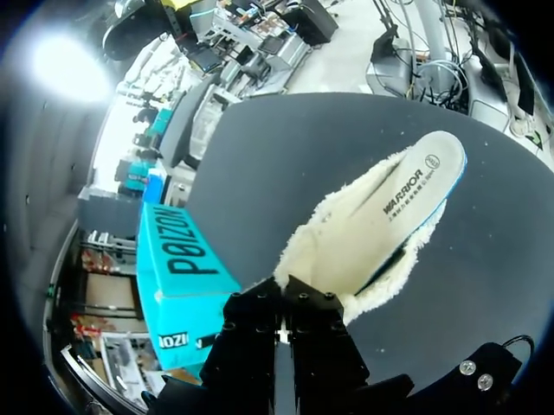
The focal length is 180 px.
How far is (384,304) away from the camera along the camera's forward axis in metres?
0.168

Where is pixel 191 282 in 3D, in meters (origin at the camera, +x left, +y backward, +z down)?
(0.158, -0.265, 0.115)

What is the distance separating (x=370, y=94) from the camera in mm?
216

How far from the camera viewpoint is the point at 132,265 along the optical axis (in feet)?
8.403

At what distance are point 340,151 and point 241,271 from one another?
0.272 meters

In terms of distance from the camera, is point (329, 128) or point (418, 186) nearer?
point (418, 186)

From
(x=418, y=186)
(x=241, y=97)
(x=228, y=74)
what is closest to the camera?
(x=418, y=186)

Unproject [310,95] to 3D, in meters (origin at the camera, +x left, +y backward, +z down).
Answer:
(-0.048, -0.295, -0.227)

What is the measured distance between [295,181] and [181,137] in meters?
1.018

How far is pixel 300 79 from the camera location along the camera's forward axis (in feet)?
4.616

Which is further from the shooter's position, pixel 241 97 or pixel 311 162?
pixel 241 97

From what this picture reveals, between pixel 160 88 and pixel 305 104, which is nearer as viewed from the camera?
pixel 305 104

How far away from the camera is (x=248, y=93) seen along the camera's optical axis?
184.7cm

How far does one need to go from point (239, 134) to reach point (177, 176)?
89.2 cm

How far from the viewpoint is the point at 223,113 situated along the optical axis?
53.2 centimetres

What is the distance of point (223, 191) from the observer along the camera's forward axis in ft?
1.366

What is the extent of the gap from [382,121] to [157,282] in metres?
0.753

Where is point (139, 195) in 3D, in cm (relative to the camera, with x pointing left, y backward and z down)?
(132.3, -126.9, -16.7)

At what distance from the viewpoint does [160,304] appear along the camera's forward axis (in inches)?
8.07

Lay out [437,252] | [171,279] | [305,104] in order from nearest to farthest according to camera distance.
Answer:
1. [437,252]
2. [171,279]
3. [305,104]

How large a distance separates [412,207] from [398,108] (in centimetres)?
17.4

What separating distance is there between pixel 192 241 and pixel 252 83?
2.253 metres

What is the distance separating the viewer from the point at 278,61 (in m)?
1.348
